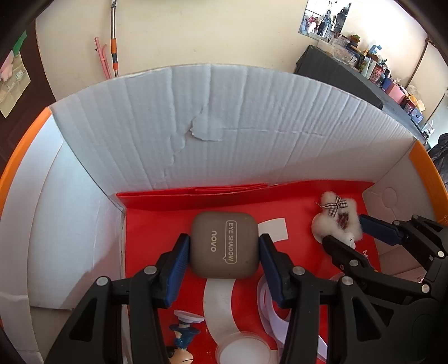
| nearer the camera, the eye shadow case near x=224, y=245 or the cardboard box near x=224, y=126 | the cardboard box |
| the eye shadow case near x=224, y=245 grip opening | 1.8 inches |
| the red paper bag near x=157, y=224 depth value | 5.1 inches |
